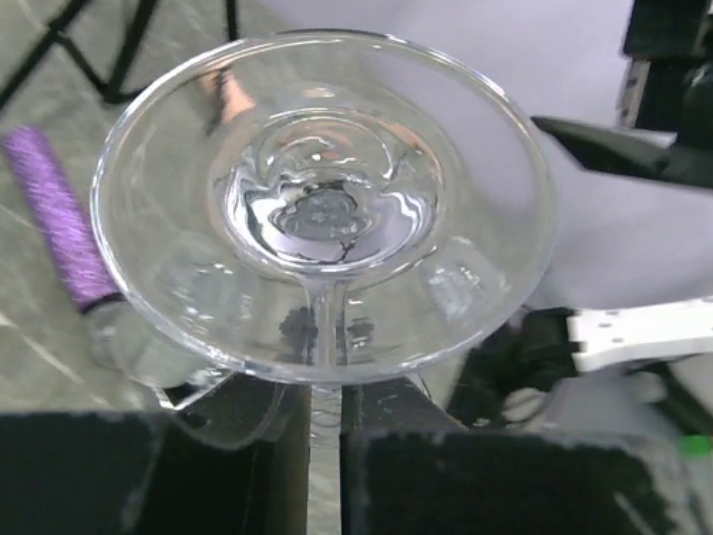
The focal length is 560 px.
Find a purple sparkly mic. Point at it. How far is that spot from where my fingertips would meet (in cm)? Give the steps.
Where the fingertips would meet: at (334, 320), depth ≈ 14.9 cm
Purple sparkly mic: at (63, 222), depth ≈ 49.3 cm
Forward = object depth - fingertip depth = 49.3 - 14.9 = 34.4 cm
Right of the fingertips ≈ -25.6 cm
Down from the fingertips ≈ -4.6 cm
Straight-line distance = sqrt(forward^2 + right^2 + down^2) = sqrt(34.4^2 + (-25.6)^2 + (-4.6)^2) = 43.1 cm
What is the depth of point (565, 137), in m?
0.341
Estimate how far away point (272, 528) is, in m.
0.059
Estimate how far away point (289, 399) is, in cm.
8.8
